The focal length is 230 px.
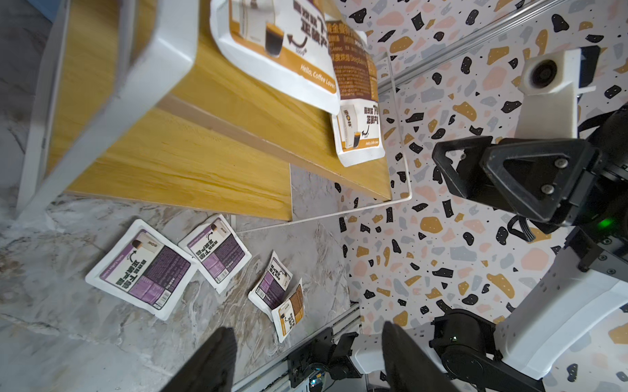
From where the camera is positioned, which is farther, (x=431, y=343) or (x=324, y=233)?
(x=324, y=233)

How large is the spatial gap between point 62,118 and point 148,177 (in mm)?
72

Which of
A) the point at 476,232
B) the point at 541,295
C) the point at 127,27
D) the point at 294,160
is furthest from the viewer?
the point at 476,232

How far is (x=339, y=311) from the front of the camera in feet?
2.441

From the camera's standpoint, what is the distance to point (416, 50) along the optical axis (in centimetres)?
73.1

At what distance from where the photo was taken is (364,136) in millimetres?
209

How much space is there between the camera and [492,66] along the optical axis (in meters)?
0.699

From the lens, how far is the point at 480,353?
34.4 centimetres

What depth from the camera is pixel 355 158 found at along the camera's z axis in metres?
0.205

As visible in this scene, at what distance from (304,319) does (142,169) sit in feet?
1.731

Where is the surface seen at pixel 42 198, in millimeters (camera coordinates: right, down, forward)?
(-217, 2, 179)

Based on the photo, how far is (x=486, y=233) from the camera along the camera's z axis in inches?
26.86

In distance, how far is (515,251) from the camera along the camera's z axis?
2.108 ft

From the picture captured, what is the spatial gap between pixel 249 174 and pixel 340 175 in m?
0.183

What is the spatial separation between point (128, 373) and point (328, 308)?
20.02 inches

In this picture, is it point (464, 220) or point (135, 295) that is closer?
point (135, 295)

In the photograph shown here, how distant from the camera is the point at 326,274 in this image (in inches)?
28.63

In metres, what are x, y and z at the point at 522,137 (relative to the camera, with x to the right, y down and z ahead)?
(0.207, -0.054, 0.235)

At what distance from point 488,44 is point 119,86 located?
0.932 m

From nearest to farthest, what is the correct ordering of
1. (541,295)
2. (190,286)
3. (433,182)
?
1. (541,295)
2. (190,286)
3. (433,182)

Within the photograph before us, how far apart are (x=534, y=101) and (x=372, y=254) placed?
69.3cm

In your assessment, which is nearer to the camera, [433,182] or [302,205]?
[302,205]

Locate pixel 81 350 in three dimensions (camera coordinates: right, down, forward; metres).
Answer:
(-0.291, 0.182, 0.271)
